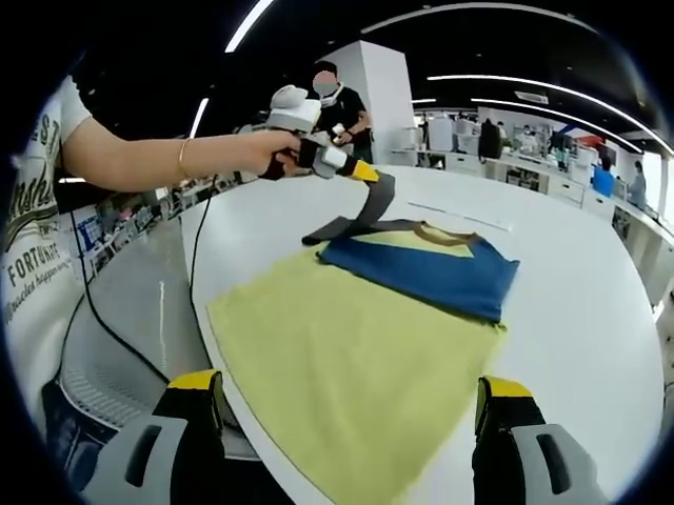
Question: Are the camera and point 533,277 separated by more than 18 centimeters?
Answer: yes

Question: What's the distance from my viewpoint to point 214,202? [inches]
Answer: 47.6 inches

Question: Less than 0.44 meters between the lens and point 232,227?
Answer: no

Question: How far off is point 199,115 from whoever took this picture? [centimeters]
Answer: 307.0 centimeters

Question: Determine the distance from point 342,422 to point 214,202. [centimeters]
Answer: 146.7 centimeters

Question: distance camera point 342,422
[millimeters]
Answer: 159 millimeters

